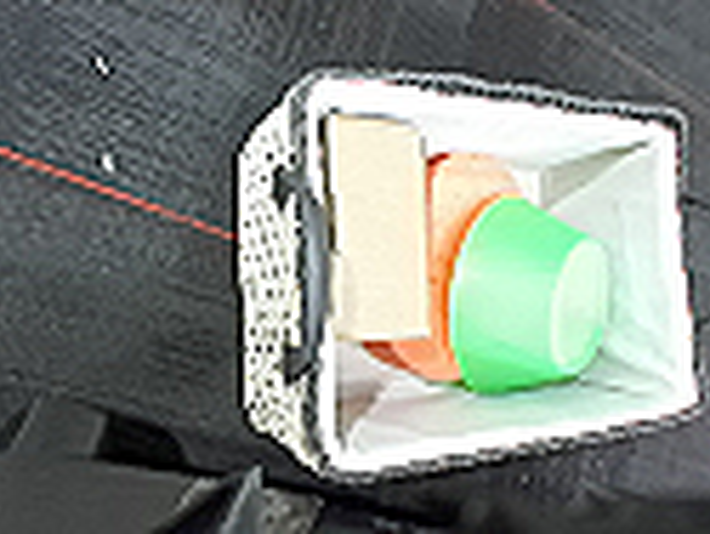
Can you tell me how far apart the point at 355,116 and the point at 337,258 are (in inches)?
4.40

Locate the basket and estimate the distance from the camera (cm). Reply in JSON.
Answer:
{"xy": [264, 286], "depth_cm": 42.5}

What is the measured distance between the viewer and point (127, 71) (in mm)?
467

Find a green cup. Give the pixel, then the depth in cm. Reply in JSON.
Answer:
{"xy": [519, 298], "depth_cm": 46.1}

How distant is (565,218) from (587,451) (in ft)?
1.007

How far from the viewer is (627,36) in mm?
759

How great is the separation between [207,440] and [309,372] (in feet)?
0.608

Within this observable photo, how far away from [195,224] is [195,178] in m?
0.044

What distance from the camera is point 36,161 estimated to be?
0.427m

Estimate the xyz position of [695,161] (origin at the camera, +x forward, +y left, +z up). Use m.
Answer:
(0.802, -0.512, 0.158)

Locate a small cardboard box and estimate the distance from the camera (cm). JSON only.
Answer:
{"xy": [377, 230], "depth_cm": 38.9}

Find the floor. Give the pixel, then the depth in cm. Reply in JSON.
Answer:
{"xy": [25, 286], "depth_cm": 41.3}

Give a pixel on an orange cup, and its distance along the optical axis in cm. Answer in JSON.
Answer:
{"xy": [462, 184], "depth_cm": 51.5}

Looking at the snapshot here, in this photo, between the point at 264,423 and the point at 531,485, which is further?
the point at 531,485

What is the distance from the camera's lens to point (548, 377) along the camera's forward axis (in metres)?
0.486

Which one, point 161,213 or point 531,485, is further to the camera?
point 531,485

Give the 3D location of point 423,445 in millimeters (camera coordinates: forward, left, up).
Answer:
(366, -49, -129)

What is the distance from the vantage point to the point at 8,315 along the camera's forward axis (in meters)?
0.406

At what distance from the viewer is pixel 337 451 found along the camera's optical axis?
0.340 metres

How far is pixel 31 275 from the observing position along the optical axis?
41.6cm

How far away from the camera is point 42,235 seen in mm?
423
